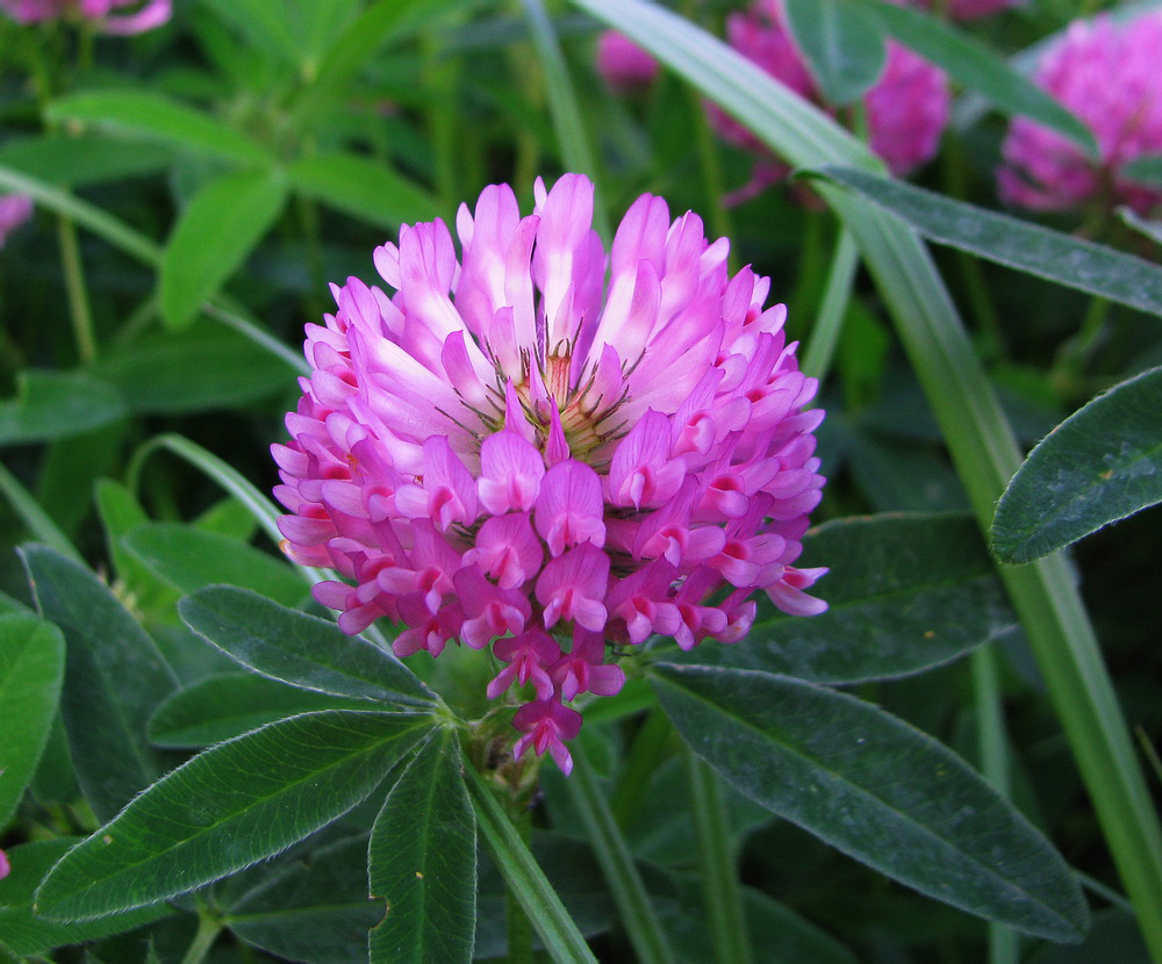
Where along the depth axis is the green leaf at [874, 793], counting from the camera? Answer in centimetres. Leave out the unit.
9.6
The point at [1154, 401] — depth? Answer in centimetres. Leave out the unit.
9.9
camera to the point at [1096, 268] distance pls
Answer in centimetres. Leave out the unit.
10.6
Could you estimate how far the point at [187, 704] is from the camera? Answer in centimetres. Leave out the unit.
10.1
What is the distance between the camera and the point at [764, 353]? Answer in centimetres. Leave out the unit.
8.9
